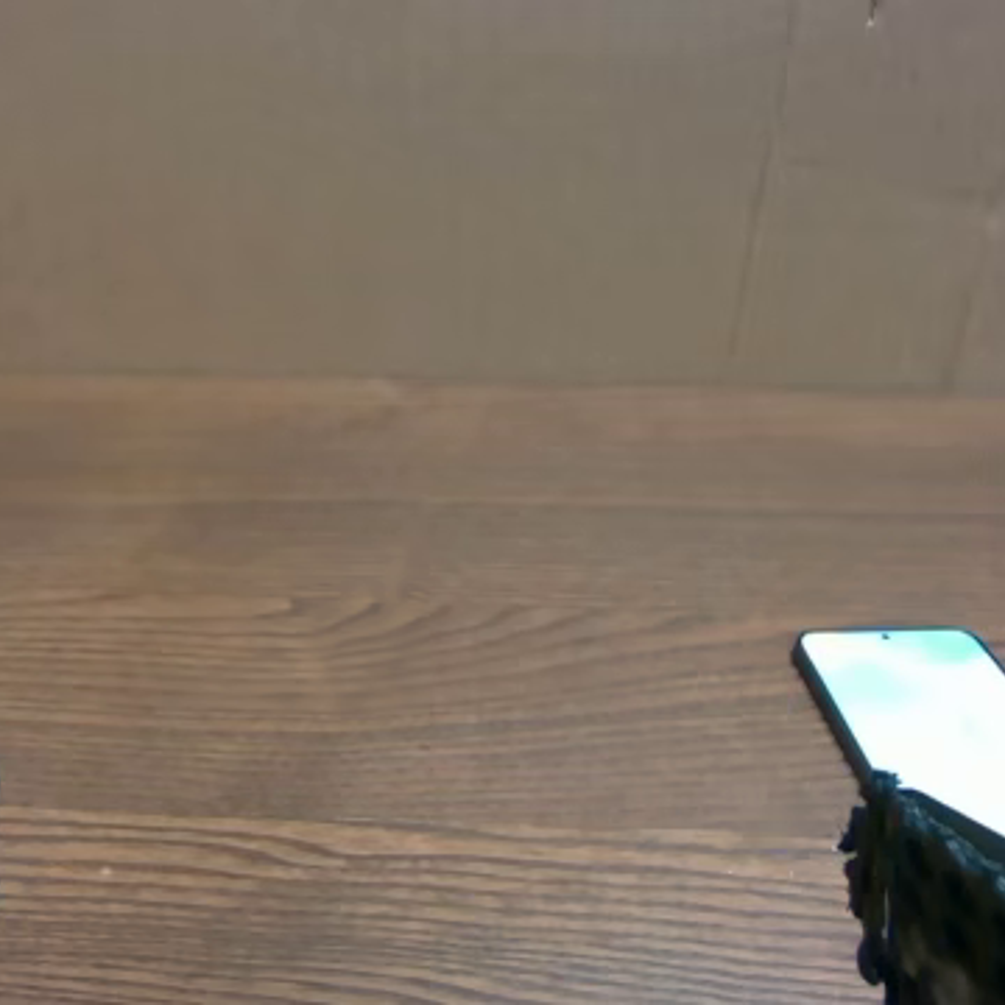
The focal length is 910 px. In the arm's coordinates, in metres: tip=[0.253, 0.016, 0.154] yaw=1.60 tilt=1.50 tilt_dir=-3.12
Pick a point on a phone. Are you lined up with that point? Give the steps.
Phone: at (936, 721)
Spot straight below the gripper: below the image
Gap right in the image ≈ 0.186 m
Gap up in the image ≈ 0.178 m
Image right, in the arm's axes = (cos(yaw), sin(yaw)) = (cos(1.60), sin(1.60)) = (-0.029, 1.000)
Image up, in the arm's axes = (-sin(yaw), cos(yaw)) = (-1.000, -0.029)
Move = gap right × image right + gap up × image up = 0.186 × (-0.029, 1.000) + 0.178 × (-1.000, -0.029) = (-0.183, 0.181) m
New position = tip + move = (0.253, 0.016) + (-0.183, 0.181) = (0.070, 0.197) m
Distance to move = √((-0.183)² + 0.181²) = 0.257 m
Lined up (within 0.02 m)? 0.257 ≥ 0.02, so no
